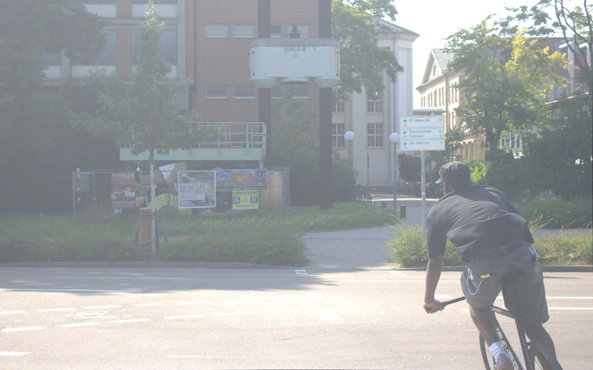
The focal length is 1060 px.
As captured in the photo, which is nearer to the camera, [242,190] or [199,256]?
[199,256]

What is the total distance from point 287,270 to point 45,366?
43.2ft

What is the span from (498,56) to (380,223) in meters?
26.5

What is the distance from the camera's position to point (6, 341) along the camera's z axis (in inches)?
448

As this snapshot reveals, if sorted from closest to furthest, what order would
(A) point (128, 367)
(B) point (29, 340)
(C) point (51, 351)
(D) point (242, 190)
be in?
(A) point (128, 367) < (C) point (51, 351) < (B) point (29, 340) < (D) point (242, 190)

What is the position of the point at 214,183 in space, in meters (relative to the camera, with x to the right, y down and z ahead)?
(-2.59, 0.08, 34.42)

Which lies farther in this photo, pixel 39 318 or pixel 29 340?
pixel 39 318

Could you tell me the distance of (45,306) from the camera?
14928 millimetres

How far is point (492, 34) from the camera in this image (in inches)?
2436

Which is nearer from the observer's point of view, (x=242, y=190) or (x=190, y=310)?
(x=190, y=310)

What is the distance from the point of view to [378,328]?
486 inches

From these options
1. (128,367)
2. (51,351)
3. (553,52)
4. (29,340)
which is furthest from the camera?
(553,52)

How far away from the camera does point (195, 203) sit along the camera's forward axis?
3437 cm

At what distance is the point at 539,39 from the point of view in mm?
56701

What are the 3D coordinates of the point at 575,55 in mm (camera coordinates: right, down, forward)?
(16275, -7234, 61356)

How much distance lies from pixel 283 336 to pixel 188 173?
23221 mm

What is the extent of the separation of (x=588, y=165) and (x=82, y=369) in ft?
158

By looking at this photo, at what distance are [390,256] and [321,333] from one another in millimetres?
13803

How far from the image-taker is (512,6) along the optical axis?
5547cm

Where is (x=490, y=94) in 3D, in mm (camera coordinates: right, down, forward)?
(11280, -4946, 60783)

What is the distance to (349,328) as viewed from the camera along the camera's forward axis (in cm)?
1236

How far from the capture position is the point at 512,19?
183 feet

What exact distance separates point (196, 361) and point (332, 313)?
4.33m
